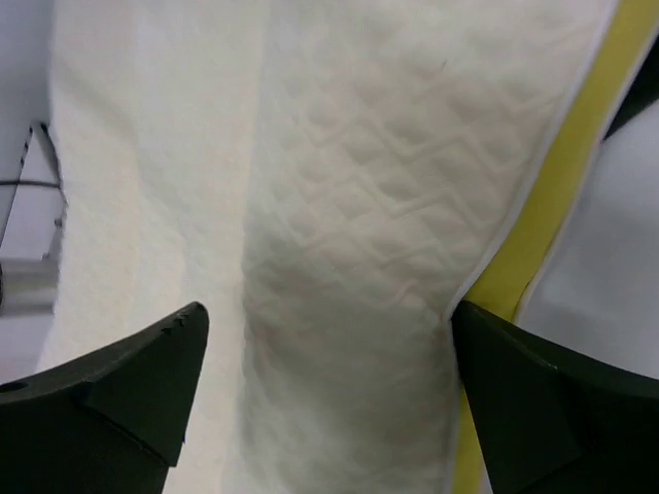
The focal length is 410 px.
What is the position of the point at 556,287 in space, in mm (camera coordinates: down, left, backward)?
(15, -87, -158)

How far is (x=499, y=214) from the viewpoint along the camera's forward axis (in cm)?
12.0

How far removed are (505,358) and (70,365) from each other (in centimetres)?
10.4

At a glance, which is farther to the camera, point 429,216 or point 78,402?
point 429,216

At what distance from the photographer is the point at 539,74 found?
0.348 feet

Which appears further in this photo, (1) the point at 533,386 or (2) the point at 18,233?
(2) the point at 18,233

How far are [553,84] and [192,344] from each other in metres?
0.131

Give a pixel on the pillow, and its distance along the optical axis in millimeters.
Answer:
[340, 206], 135 millimeters

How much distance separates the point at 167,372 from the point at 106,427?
30 mm

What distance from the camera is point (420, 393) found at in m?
0.138

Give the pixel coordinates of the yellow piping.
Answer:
(556, 197)

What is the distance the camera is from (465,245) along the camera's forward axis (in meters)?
0.124

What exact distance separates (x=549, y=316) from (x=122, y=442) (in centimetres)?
15.1

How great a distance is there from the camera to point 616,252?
147 mm

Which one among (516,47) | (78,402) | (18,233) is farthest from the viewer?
(18,233)

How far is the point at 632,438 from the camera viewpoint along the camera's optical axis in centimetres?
6.0

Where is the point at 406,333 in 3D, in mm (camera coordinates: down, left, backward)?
(28, -24, -135)

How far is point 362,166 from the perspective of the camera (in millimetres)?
130

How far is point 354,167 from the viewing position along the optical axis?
0.432ft
